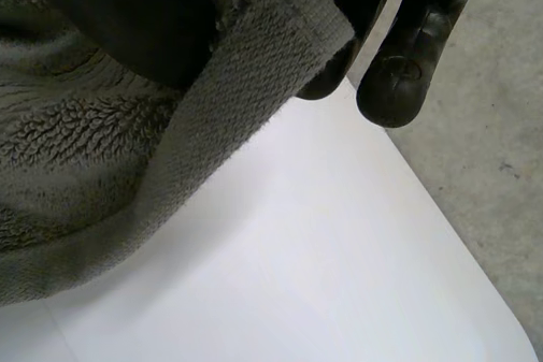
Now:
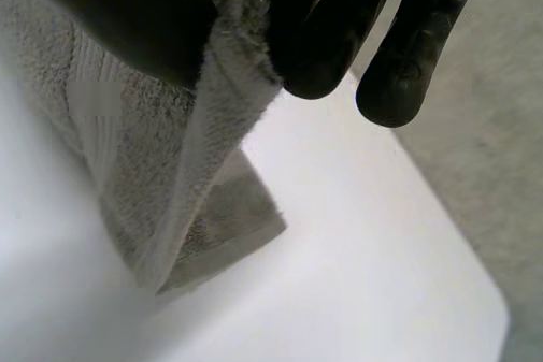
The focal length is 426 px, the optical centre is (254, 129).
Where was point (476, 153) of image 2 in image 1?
[500, 173]
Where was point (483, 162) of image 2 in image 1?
[507, 184]
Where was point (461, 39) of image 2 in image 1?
[487, 40]
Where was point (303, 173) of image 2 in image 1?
[337, 233]
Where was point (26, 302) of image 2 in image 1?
out of view
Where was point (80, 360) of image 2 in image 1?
out of view
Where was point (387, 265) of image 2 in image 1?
[441, 342]
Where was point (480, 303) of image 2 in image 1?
[516, 353]
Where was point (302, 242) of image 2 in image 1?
[360, 347]
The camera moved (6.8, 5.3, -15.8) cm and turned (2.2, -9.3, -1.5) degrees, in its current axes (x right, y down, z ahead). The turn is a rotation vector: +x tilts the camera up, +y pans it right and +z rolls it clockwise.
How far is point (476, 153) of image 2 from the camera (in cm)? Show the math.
Same point in image 1: (500, 173)
Lens distortion: small
Without the rotation = (500, 173) rotated by (-2.2, 9.3, 1.5) degrees = (603, 204)
Disparity in x = 603 - 476 = 127 px
Pixels from centre = 603 - 254 = 349 px
Depth = (focal length * move right - pixels from centre * move ahead) / disparity = (426 * 6.8 - 349 * (-15.8)) / 127 = (2896.8 - (-5514.2)) / 127 = 8411 / 127 = 66.2 cm
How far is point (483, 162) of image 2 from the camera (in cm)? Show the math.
Same point in image 1: (507, 184)
Lens distortion: small
Without the rotation = (507, 184) rotated by (-2.2, 9.3, 1.5) degrees = (612, 217)
Disparity in x = 612 - 483 = 129 px
Pixels from centre = 612 - 254 = 358 px
Depth = (focal length * move right - pixels from centre * move ahead) / disparity = (426 * 6.8 - 358 * (-15.8)) / 129 = (2896.8 - (-5656.4)) / 129 = 8553.2 / 129 = 66.3 cm
